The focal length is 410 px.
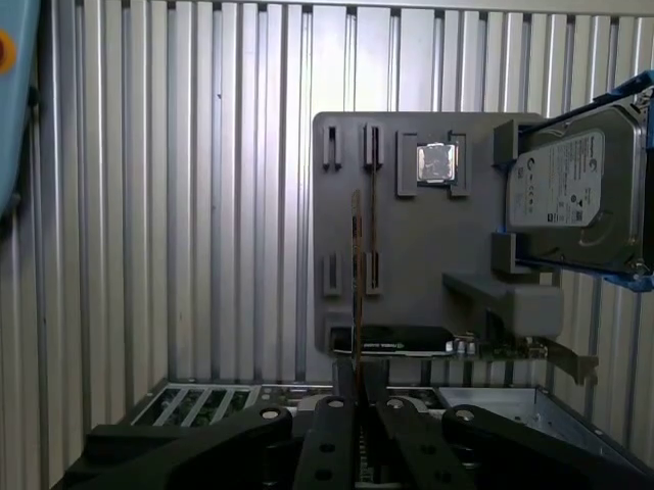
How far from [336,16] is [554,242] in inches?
10.21

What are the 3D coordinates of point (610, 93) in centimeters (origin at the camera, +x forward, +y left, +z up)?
(23.1, -16.4, 9.0)

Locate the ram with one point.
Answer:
(357, 287)

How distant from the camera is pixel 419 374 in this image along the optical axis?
376 mm

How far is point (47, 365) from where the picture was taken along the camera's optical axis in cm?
36.6

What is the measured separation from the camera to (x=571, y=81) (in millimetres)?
359

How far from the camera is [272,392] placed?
350 mm

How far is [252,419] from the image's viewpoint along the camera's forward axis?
0.342 ft

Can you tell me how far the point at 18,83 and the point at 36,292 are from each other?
0.581ft

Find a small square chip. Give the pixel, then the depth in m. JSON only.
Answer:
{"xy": [436, 162], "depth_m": 0.348}

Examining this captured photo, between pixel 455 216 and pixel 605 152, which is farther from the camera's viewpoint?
pixel 455 216

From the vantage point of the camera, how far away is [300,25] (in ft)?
1.150

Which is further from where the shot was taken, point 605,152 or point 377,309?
point 377,309

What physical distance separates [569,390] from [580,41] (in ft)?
1.053

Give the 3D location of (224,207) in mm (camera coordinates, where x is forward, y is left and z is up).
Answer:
(358, 92, 37)

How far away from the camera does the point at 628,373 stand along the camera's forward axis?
0.379 meters

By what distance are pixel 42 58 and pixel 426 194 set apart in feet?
1.165

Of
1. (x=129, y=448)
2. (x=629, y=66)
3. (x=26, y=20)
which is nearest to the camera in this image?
(x=129, y=448)

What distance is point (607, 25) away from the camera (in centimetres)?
35.6
